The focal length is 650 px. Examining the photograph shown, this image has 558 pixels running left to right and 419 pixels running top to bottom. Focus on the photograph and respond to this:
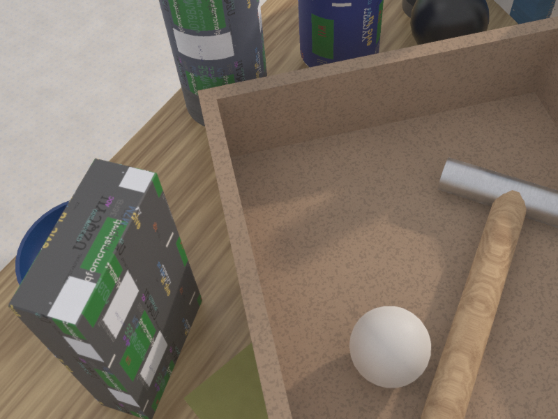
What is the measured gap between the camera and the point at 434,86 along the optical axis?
0.54 m

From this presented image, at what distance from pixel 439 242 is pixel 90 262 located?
0.28 metres

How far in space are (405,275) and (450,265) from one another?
0.03 metres

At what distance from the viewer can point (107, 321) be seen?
336mm

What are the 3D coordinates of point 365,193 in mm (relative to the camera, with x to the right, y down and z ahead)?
(69, -13, 525)

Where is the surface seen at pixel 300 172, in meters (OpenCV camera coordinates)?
(0.018, -0.030, 0.540)

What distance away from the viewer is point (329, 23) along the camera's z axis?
545 millimetres

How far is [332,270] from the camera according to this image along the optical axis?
488mm

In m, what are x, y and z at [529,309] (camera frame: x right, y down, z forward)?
(0.177, 0.071, 0.462)

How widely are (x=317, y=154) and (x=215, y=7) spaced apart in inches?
5.92

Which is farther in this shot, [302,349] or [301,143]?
[301,143]

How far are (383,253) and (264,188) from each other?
0.11 m

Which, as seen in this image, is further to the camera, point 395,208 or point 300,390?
point 395,208

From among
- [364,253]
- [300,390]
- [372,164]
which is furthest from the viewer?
[372,164]

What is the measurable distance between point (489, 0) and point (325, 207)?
29.5 centimetres

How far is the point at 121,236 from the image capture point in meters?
0.33

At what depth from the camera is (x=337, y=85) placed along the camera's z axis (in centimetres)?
51.0

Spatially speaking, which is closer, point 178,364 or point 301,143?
point 178,364

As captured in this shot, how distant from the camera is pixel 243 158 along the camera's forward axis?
1.808ft

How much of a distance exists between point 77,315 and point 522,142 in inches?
15.52

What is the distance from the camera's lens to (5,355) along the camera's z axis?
46.9 cm

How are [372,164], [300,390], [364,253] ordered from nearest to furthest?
[300,390], [364,253], [372,164]

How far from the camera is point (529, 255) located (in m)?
0.49
